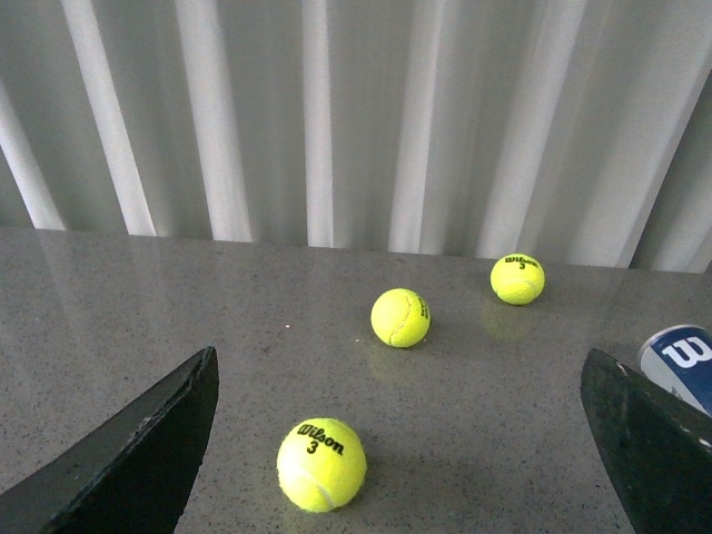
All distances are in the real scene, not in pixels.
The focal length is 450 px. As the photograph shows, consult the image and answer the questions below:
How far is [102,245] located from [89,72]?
249mm

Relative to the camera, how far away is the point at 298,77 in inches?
23.18

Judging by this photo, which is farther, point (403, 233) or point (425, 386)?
point (403, 233)

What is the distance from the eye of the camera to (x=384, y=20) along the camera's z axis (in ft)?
1.787

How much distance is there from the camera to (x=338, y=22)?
53.6 centimetres

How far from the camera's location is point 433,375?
18.88 inches

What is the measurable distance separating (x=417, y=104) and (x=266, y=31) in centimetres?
21.6

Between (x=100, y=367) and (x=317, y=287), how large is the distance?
0.907 feet

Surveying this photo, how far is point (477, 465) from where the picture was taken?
38.5cm

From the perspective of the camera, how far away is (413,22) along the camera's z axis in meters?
0.540

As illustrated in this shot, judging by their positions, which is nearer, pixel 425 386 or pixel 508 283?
pixel 425 386

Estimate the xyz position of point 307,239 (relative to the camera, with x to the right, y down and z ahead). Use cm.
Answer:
(-7.8, -5.5, 72.8)

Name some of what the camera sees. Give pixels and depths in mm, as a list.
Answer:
- can (681, 358): 376 mm

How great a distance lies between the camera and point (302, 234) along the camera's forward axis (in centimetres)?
72.7

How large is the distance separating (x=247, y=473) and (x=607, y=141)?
62.3 centimetres

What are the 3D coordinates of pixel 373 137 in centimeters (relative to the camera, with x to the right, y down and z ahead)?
(2.5, -19.3, 63.0)

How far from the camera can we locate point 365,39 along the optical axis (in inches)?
21.91
